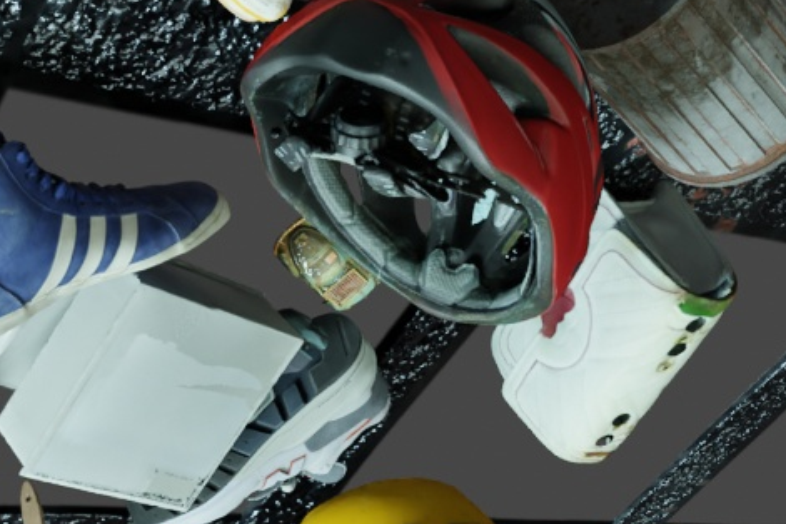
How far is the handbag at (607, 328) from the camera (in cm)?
120.9
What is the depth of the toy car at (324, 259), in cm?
111.3
